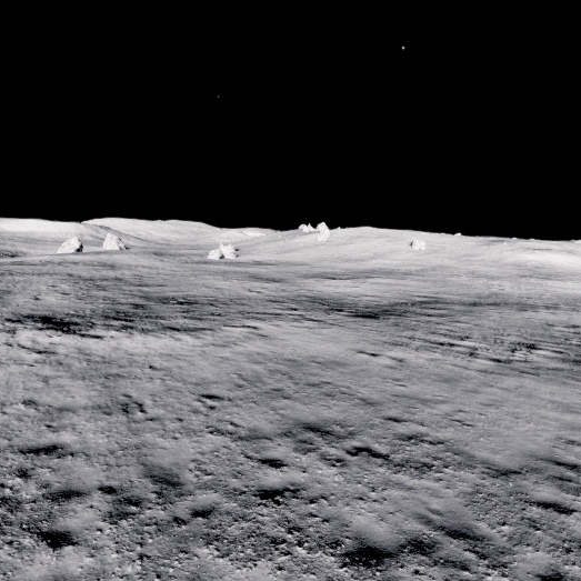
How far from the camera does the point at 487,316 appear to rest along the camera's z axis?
1088 inches

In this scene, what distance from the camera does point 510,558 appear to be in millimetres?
5728

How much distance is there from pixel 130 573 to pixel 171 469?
98.8 inches

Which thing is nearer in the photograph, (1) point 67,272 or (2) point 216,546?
(2) point 216,546

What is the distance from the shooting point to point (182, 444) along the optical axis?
8705mm

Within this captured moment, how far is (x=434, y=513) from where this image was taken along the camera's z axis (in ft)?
21.9

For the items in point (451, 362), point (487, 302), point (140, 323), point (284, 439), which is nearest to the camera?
point (284, 439)

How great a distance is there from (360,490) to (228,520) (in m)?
2.73

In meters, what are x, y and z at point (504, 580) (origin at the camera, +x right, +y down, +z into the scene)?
(3.30, 4.47, 5.33)

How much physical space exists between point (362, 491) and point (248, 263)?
2502 inches

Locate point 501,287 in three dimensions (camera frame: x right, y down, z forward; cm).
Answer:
(2744, -34, 4590)

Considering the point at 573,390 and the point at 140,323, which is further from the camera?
the point at 140,323

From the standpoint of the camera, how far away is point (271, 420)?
33.0 ft

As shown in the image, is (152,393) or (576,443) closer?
(576,443)

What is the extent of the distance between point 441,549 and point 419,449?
10.1 ft

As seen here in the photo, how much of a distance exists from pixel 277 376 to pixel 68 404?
266 inches

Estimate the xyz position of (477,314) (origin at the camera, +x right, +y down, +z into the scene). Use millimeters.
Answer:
(14800, 1994, 27968)

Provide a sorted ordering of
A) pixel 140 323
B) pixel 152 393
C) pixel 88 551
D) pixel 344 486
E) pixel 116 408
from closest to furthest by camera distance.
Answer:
pixel 88 551, pixel 344 486, pixel 116 408, pixel 152 393, pixel 140 323

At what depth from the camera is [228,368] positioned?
14.1 metres

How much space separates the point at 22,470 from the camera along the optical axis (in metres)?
7.57

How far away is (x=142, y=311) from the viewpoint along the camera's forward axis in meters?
24.7

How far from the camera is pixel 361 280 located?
47934mm

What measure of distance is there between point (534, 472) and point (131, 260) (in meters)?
67.5
